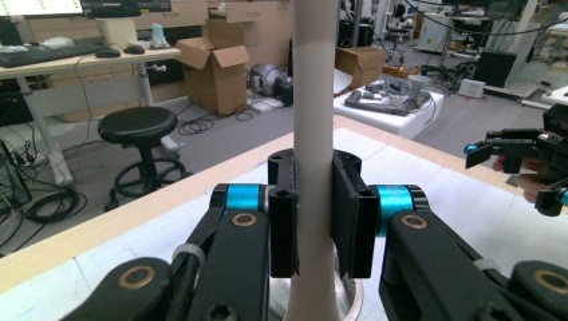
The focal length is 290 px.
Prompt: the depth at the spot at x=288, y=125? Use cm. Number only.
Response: 227.4

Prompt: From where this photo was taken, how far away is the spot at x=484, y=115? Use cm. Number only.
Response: 260.1

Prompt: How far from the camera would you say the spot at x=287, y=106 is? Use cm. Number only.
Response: 260.3

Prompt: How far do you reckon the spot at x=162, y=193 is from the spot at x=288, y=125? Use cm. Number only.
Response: 182.3

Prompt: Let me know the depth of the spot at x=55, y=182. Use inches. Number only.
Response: 60.9

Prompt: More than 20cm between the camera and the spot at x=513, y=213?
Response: Yes

